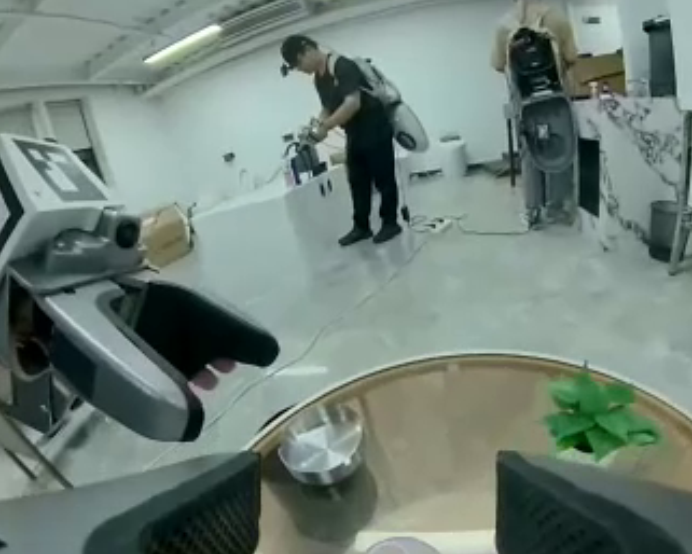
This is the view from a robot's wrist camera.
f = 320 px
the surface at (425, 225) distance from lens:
2.61 meters.
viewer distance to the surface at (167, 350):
0.21 meters.
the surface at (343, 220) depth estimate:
2.87 meters.
